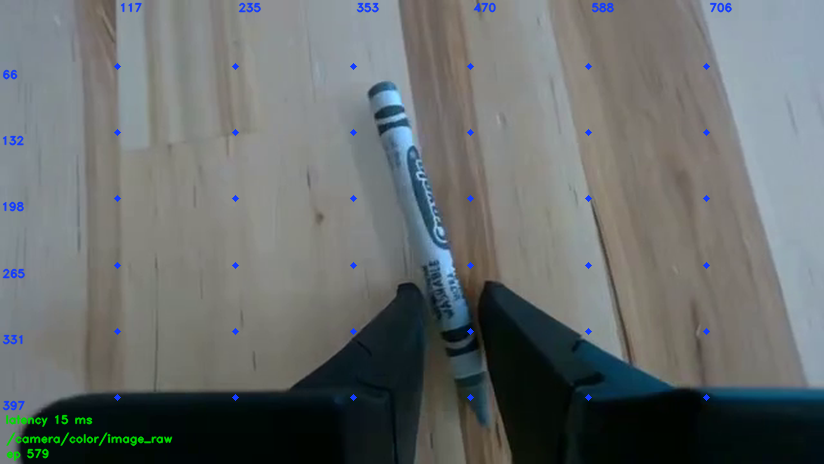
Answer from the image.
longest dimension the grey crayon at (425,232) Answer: I'd say 0.092 m.
